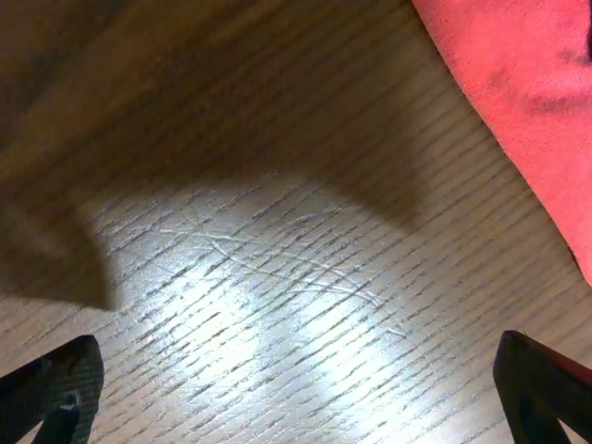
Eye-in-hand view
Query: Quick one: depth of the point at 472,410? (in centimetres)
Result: 14.4 cm
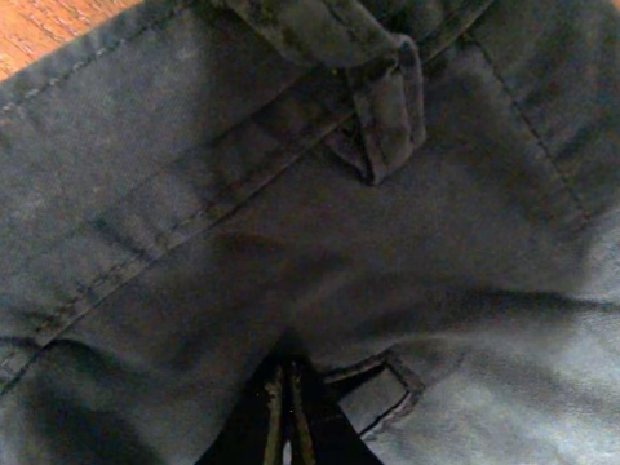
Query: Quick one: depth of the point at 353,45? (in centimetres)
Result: 8.8 cm
